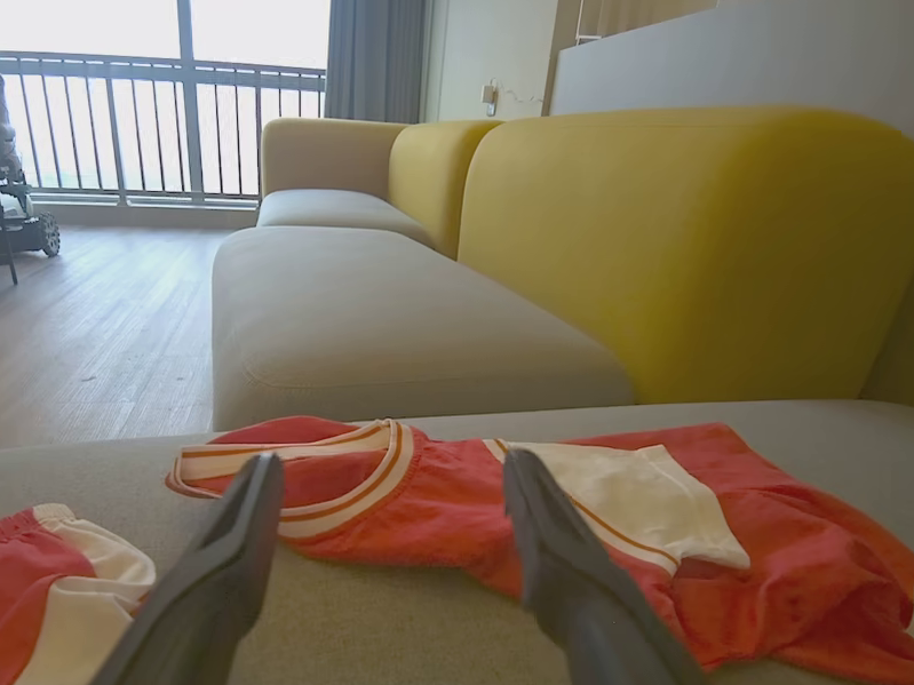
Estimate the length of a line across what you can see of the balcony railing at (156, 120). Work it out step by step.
Real size ~ 84.0 cm
Edges: (153, 198), (160, 58)
Size in the image = sqrt((160 - 153)**2 + (198 - 58)**2) = 140 px
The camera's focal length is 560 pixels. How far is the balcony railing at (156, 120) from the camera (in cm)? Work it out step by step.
Depth = focal length * real size / size in the image = 560 * 84.0 / 140 = 336.0 cm
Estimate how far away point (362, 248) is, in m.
1.342
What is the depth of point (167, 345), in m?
1.739
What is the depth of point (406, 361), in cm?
72.1
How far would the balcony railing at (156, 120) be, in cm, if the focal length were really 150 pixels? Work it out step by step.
Depth = focal length * real size / size in the image = 150 * 84.0 / 140 = 90.0 cm
